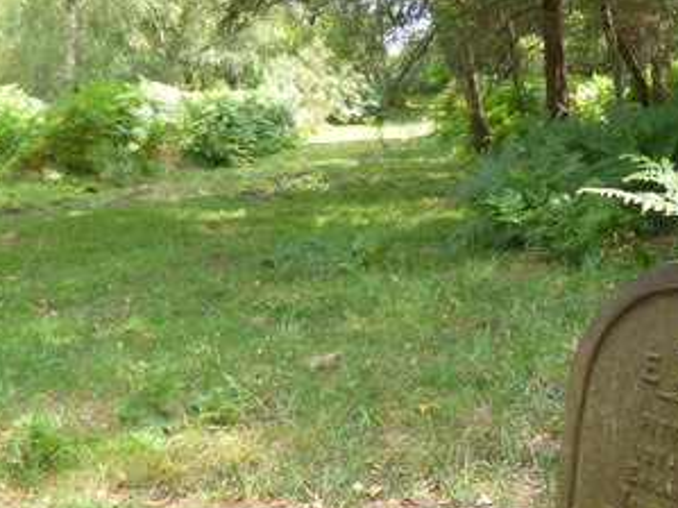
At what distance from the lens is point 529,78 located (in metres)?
15.0

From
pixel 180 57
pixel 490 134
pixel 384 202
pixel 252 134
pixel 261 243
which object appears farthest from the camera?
pixel 180 57

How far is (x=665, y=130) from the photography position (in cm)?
803

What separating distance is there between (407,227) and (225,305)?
2965mm

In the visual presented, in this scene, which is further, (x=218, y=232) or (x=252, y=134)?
(x=252, y=134)

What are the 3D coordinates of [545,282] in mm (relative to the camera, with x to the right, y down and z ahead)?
(1497, 215, 6304)

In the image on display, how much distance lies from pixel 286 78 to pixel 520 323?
70.9 ft

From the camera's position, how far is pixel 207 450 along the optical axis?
4016 mm

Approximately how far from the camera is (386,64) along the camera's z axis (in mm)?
10474

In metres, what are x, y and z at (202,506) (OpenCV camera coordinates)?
(-0.57, 1.06, 3.57)

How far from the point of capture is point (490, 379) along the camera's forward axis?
14.9 feet

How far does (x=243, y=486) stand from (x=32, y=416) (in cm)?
119

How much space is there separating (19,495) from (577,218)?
487 centimetres

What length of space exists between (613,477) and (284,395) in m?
2.52

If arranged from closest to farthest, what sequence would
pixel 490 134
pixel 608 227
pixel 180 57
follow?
pixel 608 227, pixel 490 134, pixel 180 57

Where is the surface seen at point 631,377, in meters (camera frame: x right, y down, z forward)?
(0.76, 0.32, 2.23)

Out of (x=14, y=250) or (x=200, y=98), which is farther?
(x=200, y=98)

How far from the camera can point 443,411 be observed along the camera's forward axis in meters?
4.23

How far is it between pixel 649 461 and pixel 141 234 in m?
8.47

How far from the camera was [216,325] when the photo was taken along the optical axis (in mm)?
6002

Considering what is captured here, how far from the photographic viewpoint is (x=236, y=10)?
9540 millimetres

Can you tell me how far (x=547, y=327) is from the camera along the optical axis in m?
5.24
